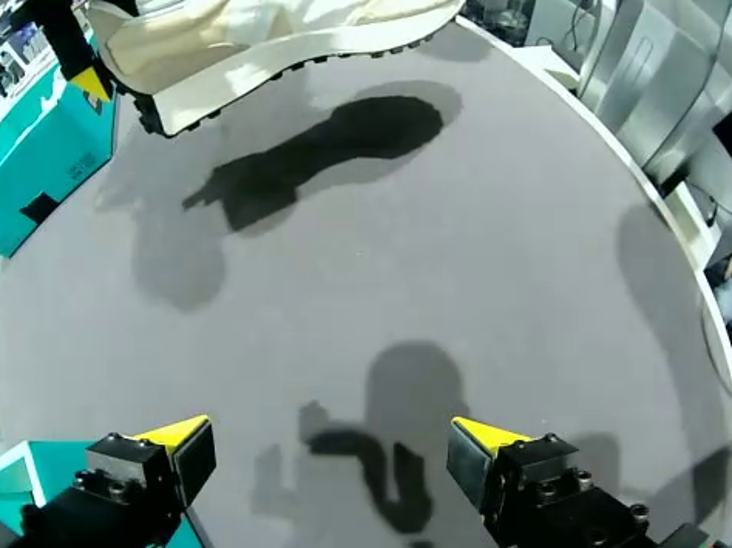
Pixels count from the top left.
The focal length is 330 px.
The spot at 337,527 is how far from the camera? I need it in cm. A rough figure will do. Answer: ~19 centimeters.
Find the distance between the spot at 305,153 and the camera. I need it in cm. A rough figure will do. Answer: ~32 centimeters.
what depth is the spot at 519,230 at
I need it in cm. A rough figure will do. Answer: ~28 centimeters.
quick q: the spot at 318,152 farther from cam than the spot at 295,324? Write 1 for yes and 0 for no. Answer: 1
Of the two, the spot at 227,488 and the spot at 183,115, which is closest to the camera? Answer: The spot at 183,115.
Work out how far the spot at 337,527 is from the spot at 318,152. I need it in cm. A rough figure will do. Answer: ~35 centimeters.
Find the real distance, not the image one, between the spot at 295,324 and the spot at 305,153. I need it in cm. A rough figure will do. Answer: ~18 centimeters.
